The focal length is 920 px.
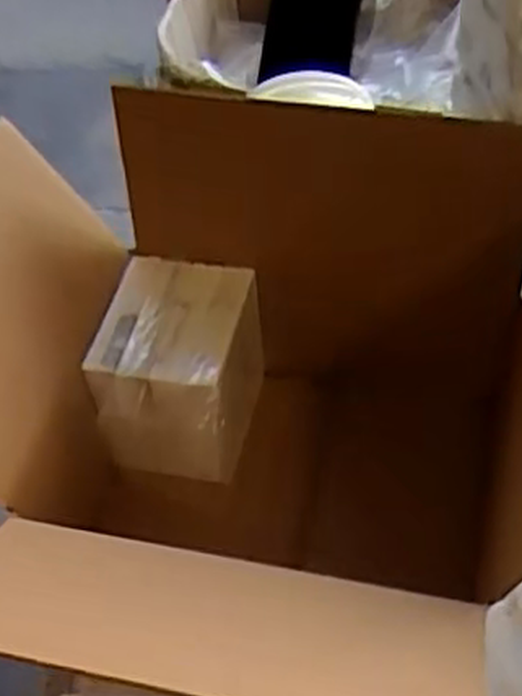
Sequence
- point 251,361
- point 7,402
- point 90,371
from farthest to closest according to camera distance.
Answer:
1. point 251,361
2. point 90,371
3. point 7,402

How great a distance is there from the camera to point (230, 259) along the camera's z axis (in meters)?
0.605

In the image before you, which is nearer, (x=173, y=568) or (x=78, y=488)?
(x=173, y=568)

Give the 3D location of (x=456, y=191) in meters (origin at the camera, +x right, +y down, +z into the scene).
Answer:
(0.110, -0.086, 0.535)

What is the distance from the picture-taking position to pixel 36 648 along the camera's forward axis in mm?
363

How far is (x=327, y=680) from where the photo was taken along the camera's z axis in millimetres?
359

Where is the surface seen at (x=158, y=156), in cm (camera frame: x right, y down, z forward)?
(-6.0, -10.9, 56.4)

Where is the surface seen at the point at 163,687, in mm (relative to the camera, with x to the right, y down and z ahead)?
(-39, 136, 353)

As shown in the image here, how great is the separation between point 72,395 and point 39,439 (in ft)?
0.134

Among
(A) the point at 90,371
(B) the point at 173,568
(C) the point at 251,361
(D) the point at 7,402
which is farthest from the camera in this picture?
(C) the point at 251,361

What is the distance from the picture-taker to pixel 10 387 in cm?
51.0

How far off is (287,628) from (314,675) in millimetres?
34

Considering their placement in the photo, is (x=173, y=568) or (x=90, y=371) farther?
(x=90, y=371)

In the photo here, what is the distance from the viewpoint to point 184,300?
591mm

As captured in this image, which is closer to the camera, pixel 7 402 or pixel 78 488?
pixel 7 402

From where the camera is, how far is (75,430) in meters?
0.557

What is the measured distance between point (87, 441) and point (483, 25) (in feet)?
1.079

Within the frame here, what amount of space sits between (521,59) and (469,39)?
7.4cm

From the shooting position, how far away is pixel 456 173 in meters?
0.527

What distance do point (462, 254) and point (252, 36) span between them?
0.389m

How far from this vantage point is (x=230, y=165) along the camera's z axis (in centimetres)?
55.4

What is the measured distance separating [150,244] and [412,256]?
172 millimetres

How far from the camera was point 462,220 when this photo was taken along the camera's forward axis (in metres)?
0.546
